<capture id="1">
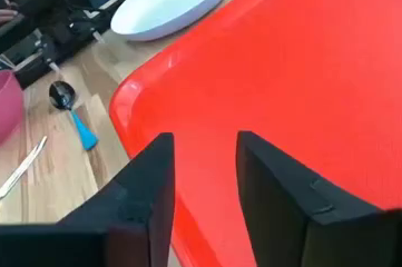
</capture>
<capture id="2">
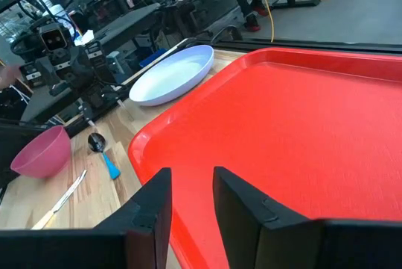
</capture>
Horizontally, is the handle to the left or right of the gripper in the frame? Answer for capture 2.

Left.

